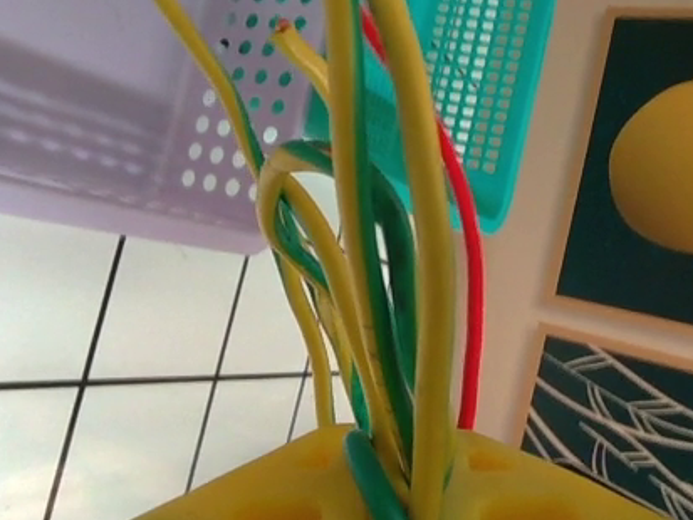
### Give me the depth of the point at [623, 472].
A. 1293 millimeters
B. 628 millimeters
B.

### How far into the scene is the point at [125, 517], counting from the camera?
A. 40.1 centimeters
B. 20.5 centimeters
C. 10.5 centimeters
A.

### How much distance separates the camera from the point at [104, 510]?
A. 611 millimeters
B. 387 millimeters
B.

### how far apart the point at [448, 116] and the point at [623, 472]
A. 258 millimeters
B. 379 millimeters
B.

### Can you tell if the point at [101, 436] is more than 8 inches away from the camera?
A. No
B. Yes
B.

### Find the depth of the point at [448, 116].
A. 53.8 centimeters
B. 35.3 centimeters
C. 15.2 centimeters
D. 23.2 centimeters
A.

